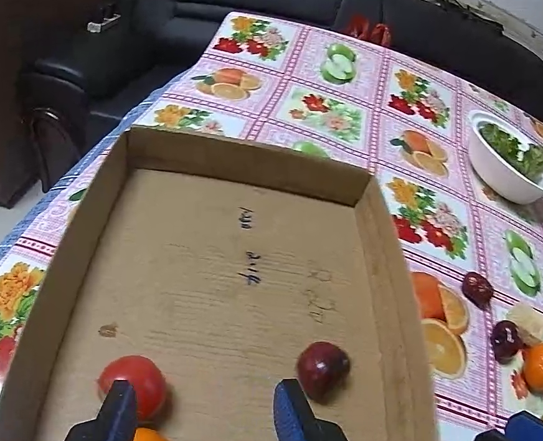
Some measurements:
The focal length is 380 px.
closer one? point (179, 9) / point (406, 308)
Point (406, 308)
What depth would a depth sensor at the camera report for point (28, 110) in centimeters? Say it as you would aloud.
One hundred fifteen centimetres
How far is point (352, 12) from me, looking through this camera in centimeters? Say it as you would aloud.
One hundred twenty-eight centimetres
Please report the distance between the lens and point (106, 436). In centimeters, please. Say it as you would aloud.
Seven centimetres
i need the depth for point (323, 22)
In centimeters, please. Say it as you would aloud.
One hundred thirty-four centimetres
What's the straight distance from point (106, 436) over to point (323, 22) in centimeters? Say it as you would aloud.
One hundred fifty-three centimetres
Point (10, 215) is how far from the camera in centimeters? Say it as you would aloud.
One hundred twenty-four centimetres
